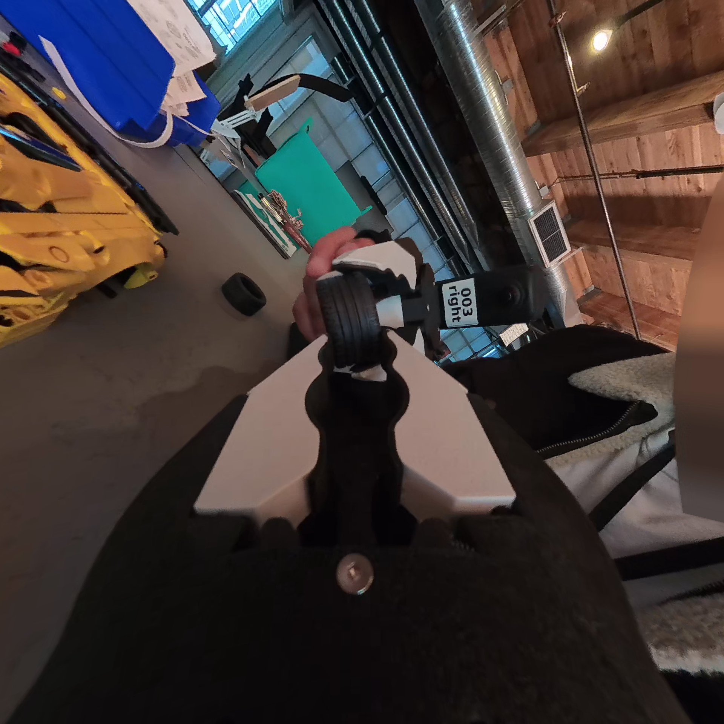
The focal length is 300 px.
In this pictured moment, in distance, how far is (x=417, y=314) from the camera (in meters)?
0.238

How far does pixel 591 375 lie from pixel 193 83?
66.1cm

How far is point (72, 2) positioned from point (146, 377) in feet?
1.305

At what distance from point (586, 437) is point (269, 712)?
351 mm

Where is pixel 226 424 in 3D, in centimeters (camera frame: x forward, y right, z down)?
(8.3, -3.7, 1.7)

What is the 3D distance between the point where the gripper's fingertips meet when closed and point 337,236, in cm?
13.1

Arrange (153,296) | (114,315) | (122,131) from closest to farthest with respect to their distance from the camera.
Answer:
(114,315) → (153,296) → (122,131)

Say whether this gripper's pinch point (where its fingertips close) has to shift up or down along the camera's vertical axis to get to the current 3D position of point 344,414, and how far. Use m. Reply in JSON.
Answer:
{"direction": "down", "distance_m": 0.068}

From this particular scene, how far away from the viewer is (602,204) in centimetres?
273.8

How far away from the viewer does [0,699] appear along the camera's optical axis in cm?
7.4

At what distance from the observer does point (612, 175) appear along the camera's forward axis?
3123 millimetres

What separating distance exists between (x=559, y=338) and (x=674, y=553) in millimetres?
251

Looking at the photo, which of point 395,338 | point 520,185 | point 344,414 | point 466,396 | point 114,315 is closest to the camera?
point 466,396

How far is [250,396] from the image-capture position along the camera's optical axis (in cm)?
9.3

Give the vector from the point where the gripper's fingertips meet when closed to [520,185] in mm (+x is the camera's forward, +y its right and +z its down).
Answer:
(3156, 1727, -1906)

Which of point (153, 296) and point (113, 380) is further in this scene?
point (153, 296)

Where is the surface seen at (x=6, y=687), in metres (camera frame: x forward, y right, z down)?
(0.075, -0.088, 0.081)

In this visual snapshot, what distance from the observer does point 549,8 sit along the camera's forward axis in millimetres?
2085

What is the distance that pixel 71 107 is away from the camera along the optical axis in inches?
11.53

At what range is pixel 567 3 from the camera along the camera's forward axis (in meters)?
2.499

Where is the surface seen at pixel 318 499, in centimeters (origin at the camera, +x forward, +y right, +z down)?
(7.4, -1.1, 3.3)

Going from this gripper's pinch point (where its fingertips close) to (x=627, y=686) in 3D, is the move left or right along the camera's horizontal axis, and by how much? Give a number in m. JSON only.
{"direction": "right", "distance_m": 0.035}

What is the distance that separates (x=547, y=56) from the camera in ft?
9.624

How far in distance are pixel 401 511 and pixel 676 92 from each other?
11.701 feet

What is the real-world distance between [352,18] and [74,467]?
6.748 meters

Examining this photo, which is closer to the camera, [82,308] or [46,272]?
[46,272]

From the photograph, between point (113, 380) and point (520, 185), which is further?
point (520, 185)
